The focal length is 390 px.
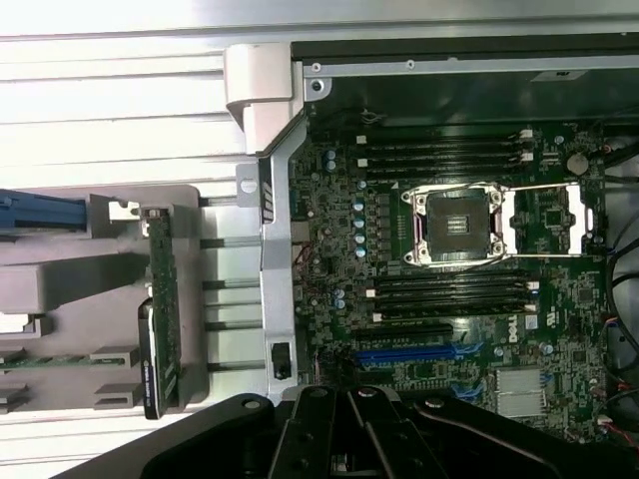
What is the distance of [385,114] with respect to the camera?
1.015 ft

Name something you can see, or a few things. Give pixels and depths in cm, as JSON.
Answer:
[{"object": "gpu", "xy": [160, 319], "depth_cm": 30.1}, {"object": "motherboard", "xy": [449, 249], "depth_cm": 35.9}]

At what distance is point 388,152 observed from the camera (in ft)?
1.153

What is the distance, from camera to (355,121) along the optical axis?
31.8 cm

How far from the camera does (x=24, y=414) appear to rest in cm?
37.7

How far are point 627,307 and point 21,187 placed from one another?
23.51 inches

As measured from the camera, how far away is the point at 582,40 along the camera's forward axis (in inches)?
8.21

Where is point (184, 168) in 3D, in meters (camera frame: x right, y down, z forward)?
(-0.127, -0.072, 0.371)

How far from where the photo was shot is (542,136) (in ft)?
1.179

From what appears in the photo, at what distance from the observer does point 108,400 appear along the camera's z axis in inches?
13.80

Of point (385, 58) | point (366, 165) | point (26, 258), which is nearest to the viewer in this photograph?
point (385, 58)

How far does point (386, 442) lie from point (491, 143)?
1.104 feet

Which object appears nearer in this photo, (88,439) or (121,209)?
(121,209)

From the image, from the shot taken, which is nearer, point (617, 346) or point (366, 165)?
point (366, 165)

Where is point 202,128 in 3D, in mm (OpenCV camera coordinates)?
(-110, -109, 370)

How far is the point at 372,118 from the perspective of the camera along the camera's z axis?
319 millimetres

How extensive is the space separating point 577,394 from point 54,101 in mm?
568

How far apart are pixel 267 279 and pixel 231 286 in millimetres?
180
